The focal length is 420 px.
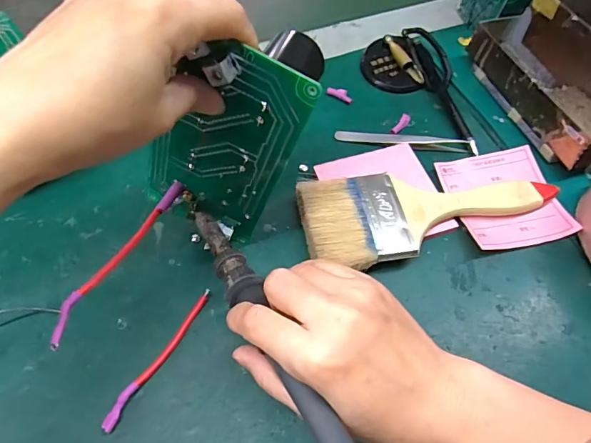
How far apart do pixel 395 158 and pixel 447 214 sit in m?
0.07

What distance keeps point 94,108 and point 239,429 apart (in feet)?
0.64

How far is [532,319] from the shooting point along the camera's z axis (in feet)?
0.94

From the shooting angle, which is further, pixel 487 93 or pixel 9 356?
pixel 487 93

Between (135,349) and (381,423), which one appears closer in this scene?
(381,423)

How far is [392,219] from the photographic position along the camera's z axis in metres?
0.30

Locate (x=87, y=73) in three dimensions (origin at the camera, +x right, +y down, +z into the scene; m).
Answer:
(-0.071, -0.050, 0.142)

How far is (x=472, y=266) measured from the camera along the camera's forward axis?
0.30 m

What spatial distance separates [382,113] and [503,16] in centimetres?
15.2

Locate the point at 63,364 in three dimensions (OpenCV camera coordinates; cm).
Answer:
(-14.5, 9.0, 26.1)

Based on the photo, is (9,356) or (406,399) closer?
(406,399)

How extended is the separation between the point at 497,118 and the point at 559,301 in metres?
0.17

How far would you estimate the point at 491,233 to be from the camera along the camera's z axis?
313 millimetres

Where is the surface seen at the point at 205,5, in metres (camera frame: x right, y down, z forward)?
(-0.035, -0.083, 0.161)

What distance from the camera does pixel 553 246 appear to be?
1.034 feet

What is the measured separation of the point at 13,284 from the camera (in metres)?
0.29

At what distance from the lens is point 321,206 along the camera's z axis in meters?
0.30

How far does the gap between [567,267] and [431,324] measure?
11.7 centimetres

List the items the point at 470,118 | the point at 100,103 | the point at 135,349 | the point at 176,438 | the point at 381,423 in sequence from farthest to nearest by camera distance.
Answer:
the point at 470,118
the point at 135,349
the point at 176,438
the point at 381,423
the point at 100,103

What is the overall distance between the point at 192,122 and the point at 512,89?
28.7cm

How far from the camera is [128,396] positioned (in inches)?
9.79

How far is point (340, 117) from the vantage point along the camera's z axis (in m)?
0.38

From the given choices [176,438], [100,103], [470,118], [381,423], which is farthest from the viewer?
[470,118]
